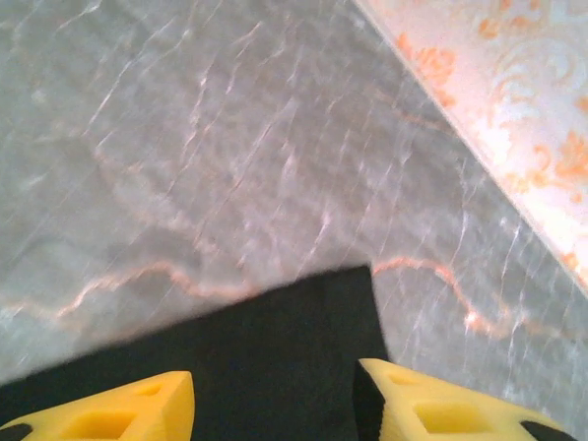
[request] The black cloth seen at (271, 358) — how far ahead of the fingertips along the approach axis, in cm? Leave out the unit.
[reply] 3.9
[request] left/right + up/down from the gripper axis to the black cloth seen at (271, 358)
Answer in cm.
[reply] left: 0.1 and down: 2.9
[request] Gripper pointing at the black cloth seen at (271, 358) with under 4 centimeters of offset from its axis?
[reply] Yes.
